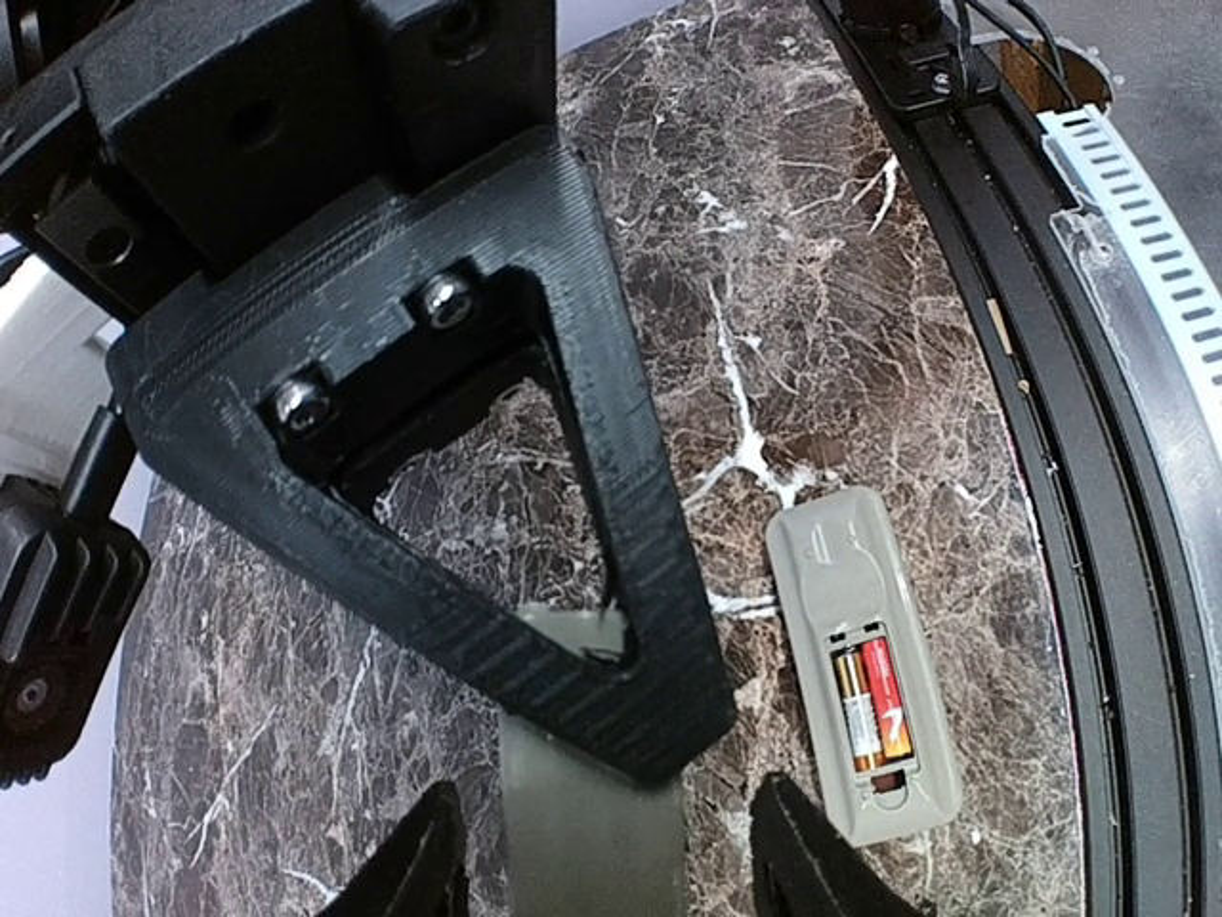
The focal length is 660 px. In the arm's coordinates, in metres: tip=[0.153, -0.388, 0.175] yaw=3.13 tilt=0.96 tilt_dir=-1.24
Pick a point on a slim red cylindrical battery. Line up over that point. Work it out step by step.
Slim red cylindrical battery: at (884, 686)
Going straight down, the gripper lands at: (611, 808)
Error right in the picture ≈ 0.037 m
Error up in the picture ≈ 0.026 m
Picture right, in the arm's axes = (cos(yaw), sin(yaw)) = (cos(3.13), sin(3.13)) = (-1.000, 0.012)
Picture up, in the arm's axes = (-sin(yaw), cos(yaw)) = (-0.012, -1.000)
Move = error right × picture right + error up × picture up = 0.037 × (-1.000, 0.012) + 0.026 × (-0.012, -1.000) = (-0.037, -0.026) m
Goal = tip + move = (0.153, -0.388) + (-0.037, -0.026) = (0.116, -0.414) m
Length of the move = √((-0.037)² + (-0.026)²) = 0.045 m
Lined up before the move (within 0.02 m)? 0.045 ≥ 0.02, so no
